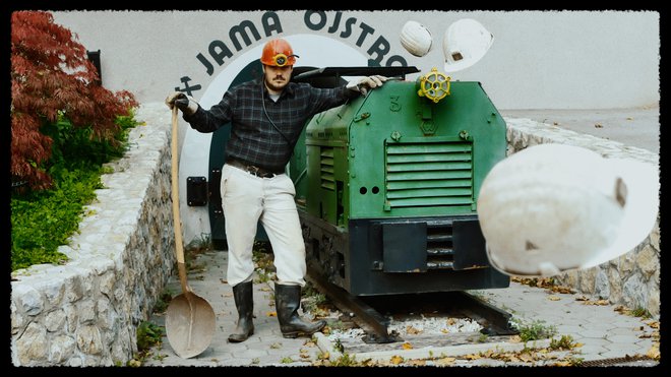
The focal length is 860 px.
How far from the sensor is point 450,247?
613 cm

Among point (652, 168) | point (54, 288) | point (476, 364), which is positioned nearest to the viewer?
point (652, 168)

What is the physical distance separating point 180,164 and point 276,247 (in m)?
3.77

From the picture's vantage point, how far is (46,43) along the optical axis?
679 cm

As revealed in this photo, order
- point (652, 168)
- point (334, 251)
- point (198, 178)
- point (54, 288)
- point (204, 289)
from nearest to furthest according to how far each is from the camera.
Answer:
1. point (652, 168)
2. point (54, 288)
3. point (334, 251)
4. point (204, 289)
5. point (198, 178)

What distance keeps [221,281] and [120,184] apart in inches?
63.0

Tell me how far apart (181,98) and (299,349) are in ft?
6.43

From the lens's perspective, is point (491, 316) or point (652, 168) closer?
point (652, 168)

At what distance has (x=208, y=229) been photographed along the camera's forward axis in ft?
32.8

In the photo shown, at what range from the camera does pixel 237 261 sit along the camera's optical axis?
6.40 metres

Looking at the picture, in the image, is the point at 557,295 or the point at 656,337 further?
the point at 557,295

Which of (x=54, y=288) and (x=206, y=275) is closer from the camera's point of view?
(x=54, y=288)

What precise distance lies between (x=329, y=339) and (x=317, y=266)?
1.39 m

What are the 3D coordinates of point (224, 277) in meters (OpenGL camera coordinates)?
(-1.10, -0.89, -8.55)

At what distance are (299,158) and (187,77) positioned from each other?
2.50 meters

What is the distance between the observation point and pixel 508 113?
1083 cm

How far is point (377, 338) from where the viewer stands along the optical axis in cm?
595

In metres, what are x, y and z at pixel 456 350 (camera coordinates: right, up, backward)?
(0.79, -1.05, -5.63)

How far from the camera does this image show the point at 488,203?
185 centimetres

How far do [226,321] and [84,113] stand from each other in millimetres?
2135

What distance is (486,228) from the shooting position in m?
1.88

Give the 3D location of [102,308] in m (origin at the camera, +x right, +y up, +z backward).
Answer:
(-1.36, -0.70, -5.03)

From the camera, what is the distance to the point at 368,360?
5.51m
